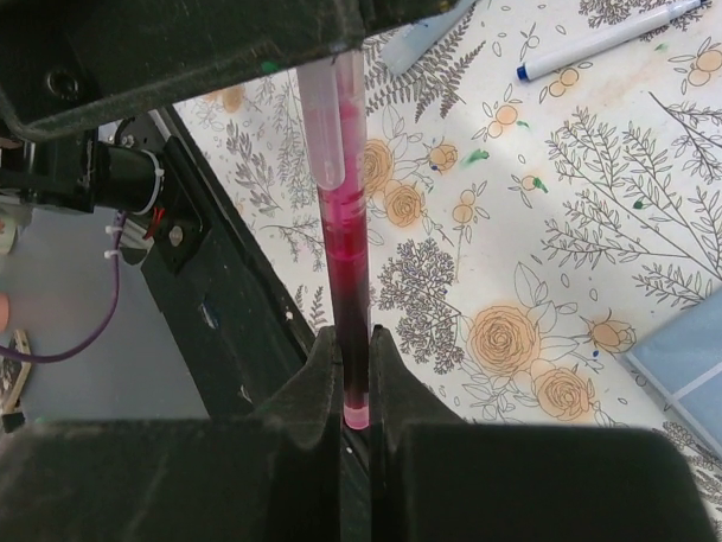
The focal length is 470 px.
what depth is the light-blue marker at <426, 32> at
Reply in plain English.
Around 28.7 cm.

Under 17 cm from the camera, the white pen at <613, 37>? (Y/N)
N.

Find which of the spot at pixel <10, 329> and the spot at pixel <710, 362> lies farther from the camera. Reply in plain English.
The farther one is the spot at pixel <10, 329>.

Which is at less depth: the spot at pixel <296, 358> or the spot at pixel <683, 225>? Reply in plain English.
Pretty sure it's the spot at pixel <683, 225>.

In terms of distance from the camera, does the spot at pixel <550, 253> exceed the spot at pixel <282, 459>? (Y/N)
Y.

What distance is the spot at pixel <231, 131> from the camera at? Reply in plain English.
Maybe 41.8 cm.

